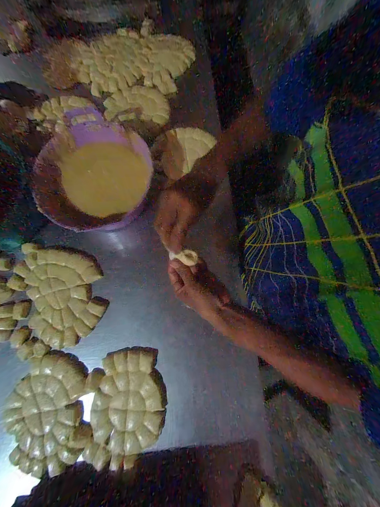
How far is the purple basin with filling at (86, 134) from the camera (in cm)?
49.0
